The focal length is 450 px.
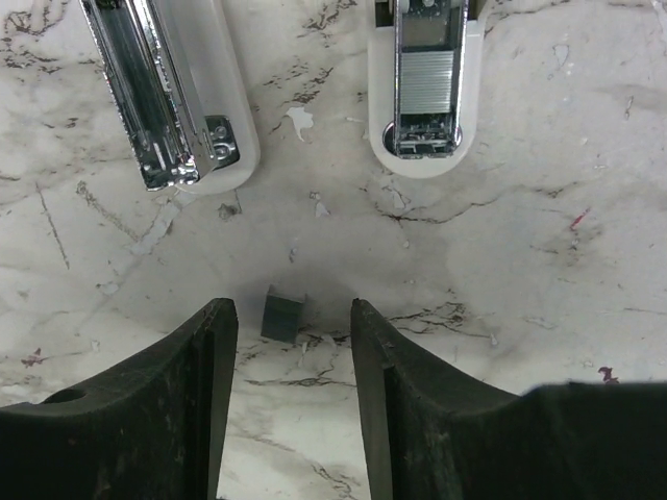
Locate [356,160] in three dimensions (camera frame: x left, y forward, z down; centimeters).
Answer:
(-0.7, 13.2, -2.6)

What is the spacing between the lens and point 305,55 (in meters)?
0.120

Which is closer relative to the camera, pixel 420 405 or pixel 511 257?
pixel 420 405

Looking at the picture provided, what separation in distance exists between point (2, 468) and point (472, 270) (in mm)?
128

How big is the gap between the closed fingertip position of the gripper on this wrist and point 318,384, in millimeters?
39

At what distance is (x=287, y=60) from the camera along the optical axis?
0.122 m

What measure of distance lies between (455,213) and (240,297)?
0.077 metres

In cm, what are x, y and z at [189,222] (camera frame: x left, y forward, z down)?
(4.8, 14.6, -0.9)

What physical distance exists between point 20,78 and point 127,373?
0.104 meters

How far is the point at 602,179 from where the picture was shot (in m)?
0.127

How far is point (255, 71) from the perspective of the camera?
0.405ft

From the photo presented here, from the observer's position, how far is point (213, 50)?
0.381ft

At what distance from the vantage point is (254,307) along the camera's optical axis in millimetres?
158

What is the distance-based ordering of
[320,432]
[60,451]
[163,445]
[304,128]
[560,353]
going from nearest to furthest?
[60,451]
[163,445]
[304,128]
[560,353]
[320,432]

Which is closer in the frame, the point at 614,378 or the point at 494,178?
the point at 494,178

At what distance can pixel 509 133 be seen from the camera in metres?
0.124

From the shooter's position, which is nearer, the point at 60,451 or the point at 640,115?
the point at 60,451

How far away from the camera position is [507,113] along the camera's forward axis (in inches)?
4.81

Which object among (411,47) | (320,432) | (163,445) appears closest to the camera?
(163,445)

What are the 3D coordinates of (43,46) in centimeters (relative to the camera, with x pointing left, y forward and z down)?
(8.4, 12.6, -5.9)

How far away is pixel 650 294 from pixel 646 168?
0.133 ft

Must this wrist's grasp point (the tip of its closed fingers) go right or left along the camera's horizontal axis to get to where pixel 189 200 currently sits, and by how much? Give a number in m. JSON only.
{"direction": "left", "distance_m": 0.033}

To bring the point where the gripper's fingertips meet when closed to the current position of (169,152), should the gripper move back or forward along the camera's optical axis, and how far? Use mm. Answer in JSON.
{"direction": "back", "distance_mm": 45}

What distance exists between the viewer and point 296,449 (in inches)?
7.40

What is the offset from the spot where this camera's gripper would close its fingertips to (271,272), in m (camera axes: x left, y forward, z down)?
(0.007, 0.003, -0.012)

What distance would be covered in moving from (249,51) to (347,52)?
0.027 m

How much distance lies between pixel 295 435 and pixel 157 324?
2.84 inches
